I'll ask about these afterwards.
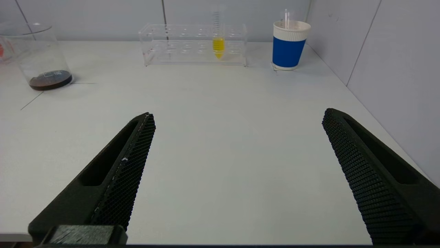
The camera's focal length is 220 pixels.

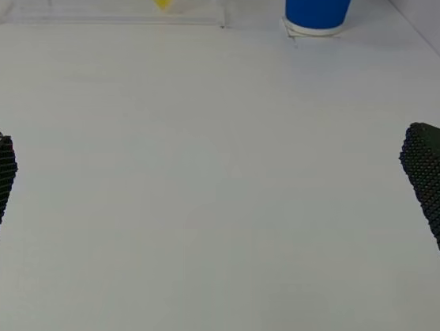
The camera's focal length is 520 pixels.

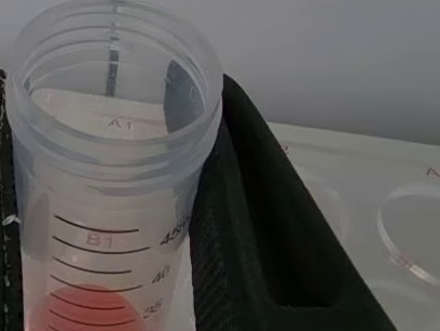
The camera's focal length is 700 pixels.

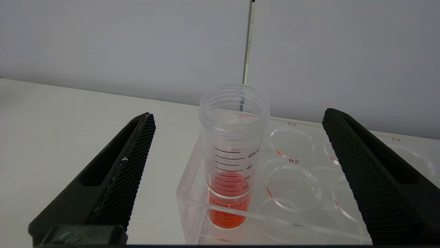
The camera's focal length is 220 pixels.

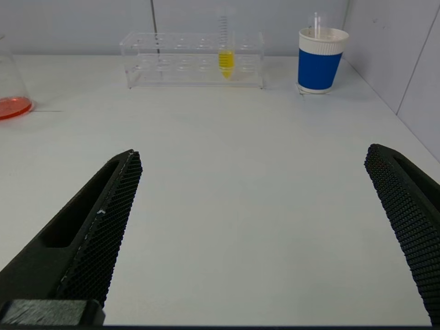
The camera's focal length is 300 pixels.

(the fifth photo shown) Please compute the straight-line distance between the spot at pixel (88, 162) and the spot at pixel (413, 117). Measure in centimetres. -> Around 43.2 centimetres.
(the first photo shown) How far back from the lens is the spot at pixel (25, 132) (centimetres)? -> Looks like 33.1 centimetres.
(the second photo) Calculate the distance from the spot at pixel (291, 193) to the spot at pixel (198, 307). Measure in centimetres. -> That's roughly 10.6 centimetres.
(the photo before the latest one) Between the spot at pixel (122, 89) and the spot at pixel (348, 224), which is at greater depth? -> Farther: the spot at pixel (122, 89)
